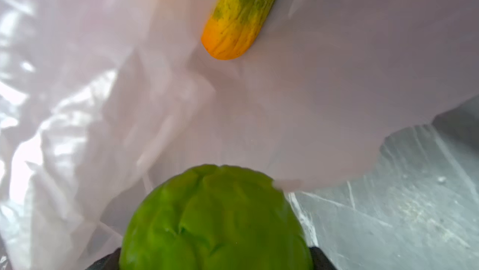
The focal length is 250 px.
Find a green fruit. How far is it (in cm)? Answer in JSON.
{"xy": [216, 257], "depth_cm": 6.6}
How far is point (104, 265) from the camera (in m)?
0.082
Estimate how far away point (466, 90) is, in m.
0.104
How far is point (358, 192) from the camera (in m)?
0.151
